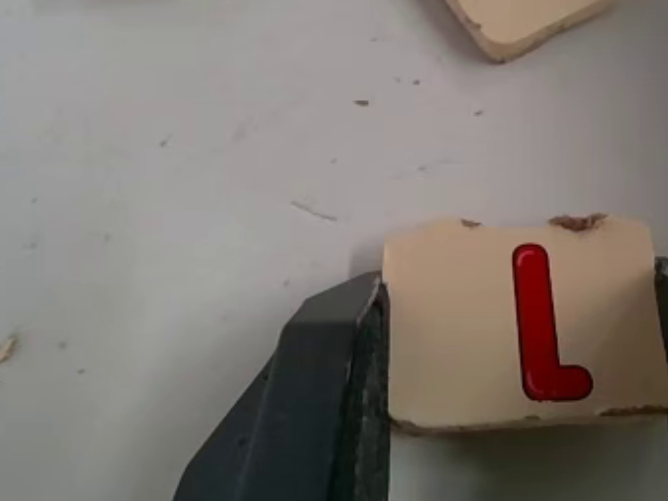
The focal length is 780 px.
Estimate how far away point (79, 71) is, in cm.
11.7
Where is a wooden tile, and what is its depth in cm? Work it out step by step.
Position in the image: (519, 324)
Endpoints: (520, 227), (531, 424)
Size in the image = √((531 − 520)² + (424 − 227)²) = 197 px
Physical size ≈ 2.5 cm
Depth = focal length × physical size ÷ size in the image = 780 × 2.5 ÷ 197 = 9.9 cm
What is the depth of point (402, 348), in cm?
9.4
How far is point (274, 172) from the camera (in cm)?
11.1
